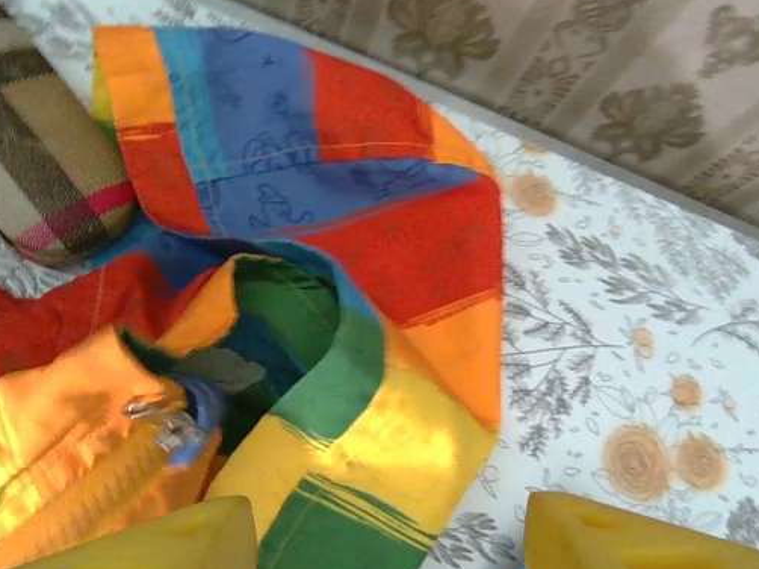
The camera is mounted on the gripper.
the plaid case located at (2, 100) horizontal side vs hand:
Left
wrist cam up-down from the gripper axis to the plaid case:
4.3 cm up
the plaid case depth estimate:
24.3 cm
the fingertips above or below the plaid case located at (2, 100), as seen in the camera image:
Below
